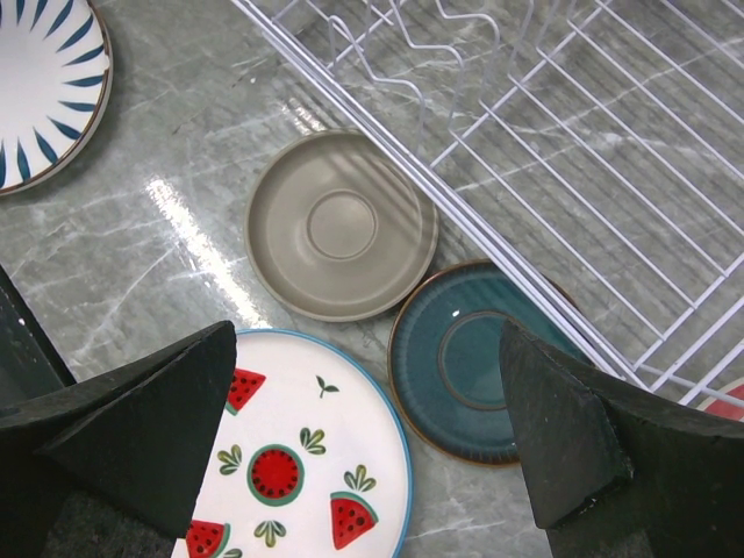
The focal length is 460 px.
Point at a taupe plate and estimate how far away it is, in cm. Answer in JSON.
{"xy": [342, 231], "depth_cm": 34.8}
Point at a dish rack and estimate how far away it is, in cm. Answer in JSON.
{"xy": [572, 128], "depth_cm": 34.4}
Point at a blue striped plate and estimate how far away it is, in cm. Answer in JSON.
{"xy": [55, 45], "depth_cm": 38.1}
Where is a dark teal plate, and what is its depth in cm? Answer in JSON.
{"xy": [445, 372], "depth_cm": 32.4}
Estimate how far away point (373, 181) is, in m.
0.351
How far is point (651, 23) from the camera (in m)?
0.350
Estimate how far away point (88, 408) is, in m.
0.078
